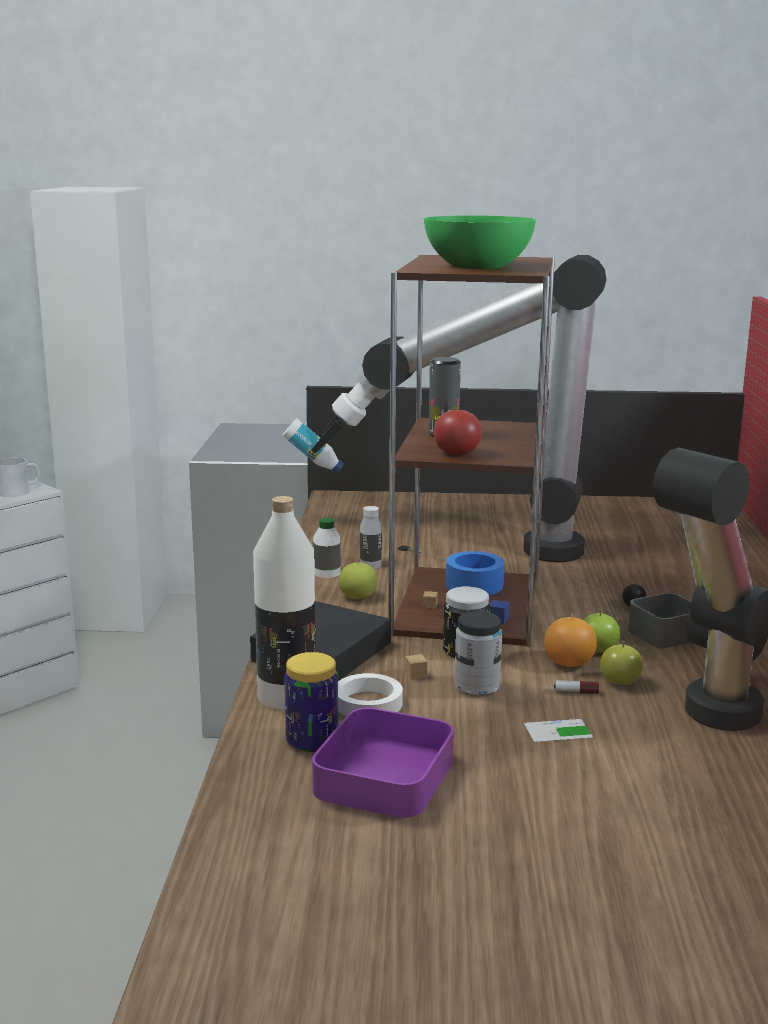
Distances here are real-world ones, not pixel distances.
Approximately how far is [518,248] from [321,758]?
2.771 ft

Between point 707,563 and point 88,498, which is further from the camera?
point 88,498

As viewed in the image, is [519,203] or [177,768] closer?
[177,768]

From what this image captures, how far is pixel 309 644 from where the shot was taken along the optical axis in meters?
1.648

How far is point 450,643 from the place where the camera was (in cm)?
181.8

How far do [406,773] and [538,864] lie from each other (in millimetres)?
243

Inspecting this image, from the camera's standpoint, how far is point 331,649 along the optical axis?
175.1 cm

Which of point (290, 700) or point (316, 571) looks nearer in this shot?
point (290, 700)

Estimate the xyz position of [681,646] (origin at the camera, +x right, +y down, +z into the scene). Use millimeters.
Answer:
(496, 224, 1876)

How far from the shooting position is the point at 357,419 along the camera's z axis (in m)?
2.332

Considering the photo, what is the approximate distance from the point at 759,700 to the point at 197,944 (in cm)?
87.9

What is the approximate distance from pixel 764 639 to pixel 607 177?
2647 mm

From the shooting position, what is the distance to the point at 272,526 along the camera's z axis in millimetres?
1599

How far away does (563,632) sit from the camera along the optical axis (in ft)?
5.797

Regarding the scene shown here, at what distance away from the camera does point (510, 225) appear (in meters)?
1.723

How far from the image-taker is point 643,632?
1894mm

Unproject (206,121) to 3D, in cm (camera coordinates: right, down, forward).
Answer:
(-59.8, -131.5, 379.0)
